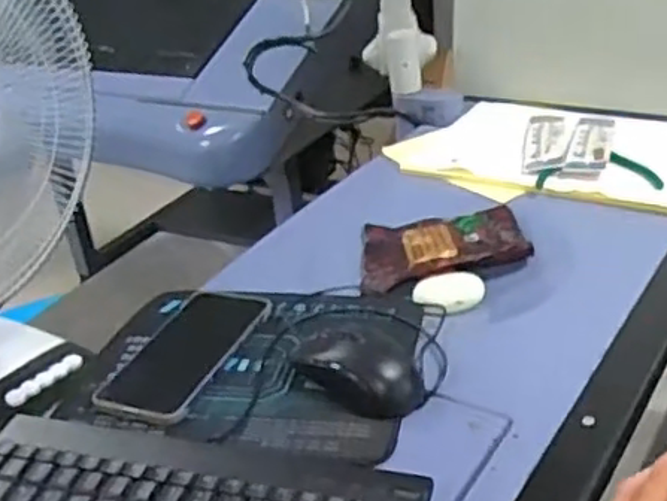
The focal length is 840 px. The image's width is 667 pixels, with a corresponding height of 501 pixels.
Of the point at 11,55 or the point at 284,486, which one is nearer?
the point at 284,486

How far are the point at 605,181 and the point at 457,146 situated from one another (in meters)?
0.181

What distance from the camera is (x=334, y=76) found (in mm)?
1861

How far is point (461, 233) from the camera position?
0.830m

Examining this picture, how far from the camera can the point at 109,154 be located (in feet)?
5.387

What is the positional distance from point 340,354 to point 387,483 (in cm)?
14.4

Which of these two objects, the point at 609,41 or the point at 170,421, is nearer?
the point at 170,421

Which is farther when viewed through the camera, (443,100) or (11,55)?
(443,100)

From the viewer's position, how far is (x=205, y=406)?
0.621m

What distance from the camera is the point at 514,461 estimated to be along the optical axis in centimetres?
54.2

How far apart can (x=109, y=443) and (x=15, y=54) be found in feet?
1.878

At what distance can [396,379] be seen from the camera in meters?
0.602

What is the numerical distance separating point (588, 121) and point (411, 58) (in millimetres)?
243

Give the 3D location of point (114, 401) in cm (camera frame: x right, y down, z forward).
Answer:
(-16.5, 11.4, 63.4)

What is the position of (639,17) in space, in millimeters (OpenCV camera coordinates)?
(368, -281, 1006)

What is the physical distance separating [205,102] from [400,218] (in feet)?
2.971

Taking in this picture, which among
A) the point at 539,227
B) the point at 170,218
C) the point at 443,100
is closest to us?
the point at 539,227

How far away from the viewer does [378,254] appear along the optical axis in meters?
0.831

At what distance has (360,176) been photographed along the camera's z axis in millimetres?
947

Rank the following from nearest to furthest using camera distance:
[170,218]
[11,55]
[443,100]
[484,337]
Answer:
[484,337], [11,55], [443,100], [170,218]

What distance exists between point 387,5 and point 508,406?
0.675 metres

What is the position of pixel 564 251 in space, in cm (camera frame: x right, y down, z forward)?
(21.8, 0.1, 78.8)

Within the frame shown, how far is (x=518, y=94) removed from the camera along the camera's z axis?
43.50 inches
